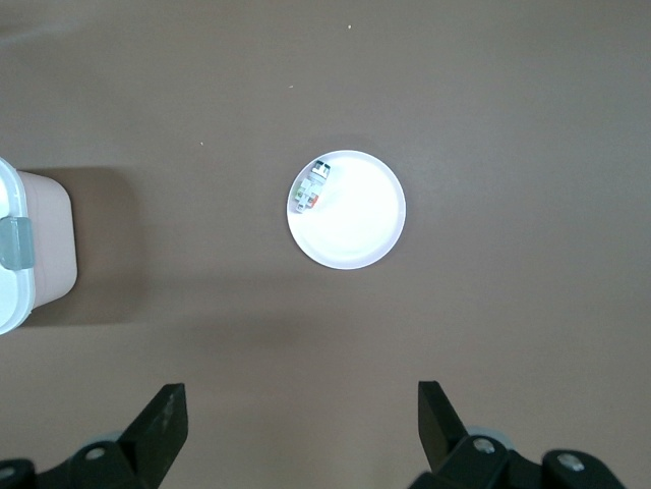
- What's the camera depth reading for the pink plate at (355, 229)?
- 630 millimeters
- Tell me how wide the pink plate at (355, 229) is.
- 185 millimeters
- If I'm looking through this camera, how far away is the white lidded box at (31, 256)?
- 496 millimeters
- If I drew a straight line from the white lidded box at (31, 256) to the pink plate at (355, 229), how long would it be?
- 444 millimeters
